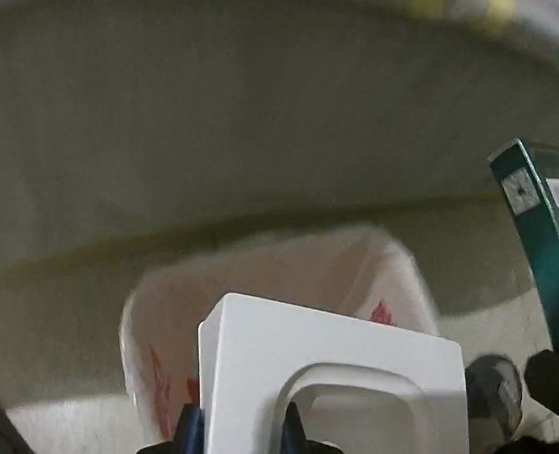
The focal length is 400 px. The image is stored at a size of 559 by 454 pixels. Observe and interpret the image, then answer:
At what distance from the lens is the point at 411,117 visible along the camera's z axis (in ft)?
0.810

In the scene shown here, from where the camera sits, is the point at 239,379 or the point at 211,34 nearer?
the point at 239,379

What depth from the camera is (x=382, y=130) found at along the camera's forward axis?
0.255 metres

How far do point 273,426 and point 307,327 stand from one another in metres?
0.032

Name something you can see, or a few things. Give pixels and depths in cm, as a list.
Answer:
- white moulded packaging tray (340,398): 13.2 cm
- bed (115,109): 16.8 cm

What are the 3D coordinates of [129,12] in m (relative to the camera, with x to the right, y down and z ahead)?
(-0.048, -0.077, 0.115)

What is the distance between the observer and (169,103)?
0.585 ft

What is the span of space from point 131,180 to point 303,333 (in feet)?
0.542

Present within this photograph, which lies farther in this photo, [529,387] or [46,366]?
[46,366]

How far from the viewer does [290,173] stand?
0.916 feet

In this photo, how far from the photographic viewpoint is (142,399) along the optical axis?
0.226 metres

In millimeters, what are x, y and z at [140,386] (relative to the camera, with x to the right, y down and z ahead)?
(-91, 101, 229)

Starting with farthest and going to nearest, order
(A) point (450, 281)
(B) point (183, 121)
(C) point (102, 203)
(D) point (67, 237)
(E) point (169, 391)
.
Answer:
(A) point (450, 281) → (E) point (169, 391) → (D) point (67, 237) → (C) point (102, 203) → (B) point (183, 121)

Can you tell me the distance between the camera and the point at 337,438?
127mm

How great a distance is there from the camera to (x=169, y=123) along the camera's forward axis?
0.633 feet

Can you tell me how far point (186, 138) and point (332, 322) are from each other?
137 millimetres

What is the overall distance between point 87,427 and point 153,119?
0.397 m

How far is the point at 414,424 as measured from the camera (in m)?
0.118
